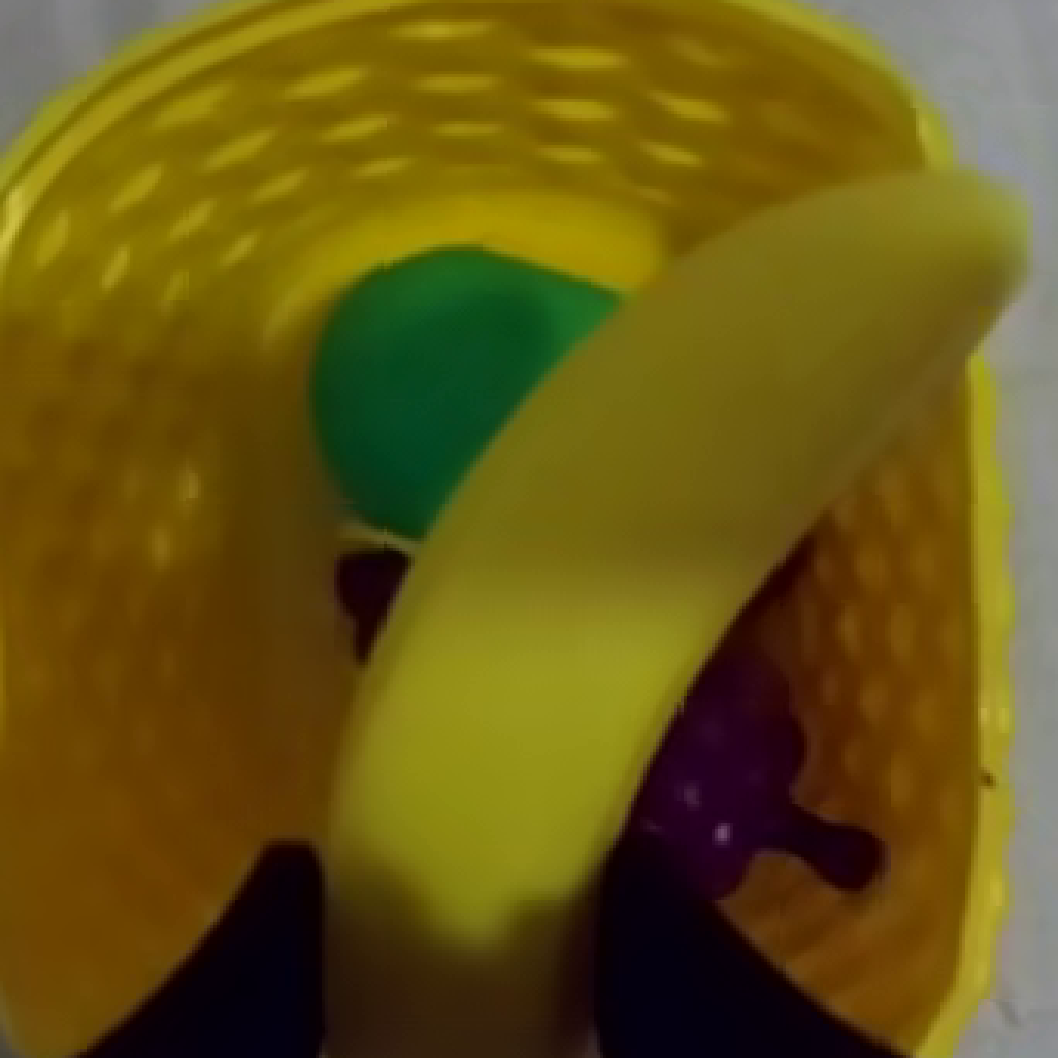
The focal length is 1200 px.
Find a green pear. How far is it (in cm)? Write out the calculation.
Location: (431, 375)
Opposite edges: (330, 475), (514, 258)
Size in pixels = √((514 − 330)² + (475 − 258)²) = 285 px
Real size ≈ 6.4 cm
Depth = focal length × real size / size in pixels = 1200 × 6.4 / 285 = 26.9 cm
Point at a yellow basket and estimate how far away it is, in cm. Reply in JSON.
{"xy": [91, 530], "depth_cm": 25.1}
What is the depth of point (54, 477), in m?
0.239
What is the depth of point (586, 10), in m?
0.213
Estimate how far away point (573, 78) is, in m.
0.238
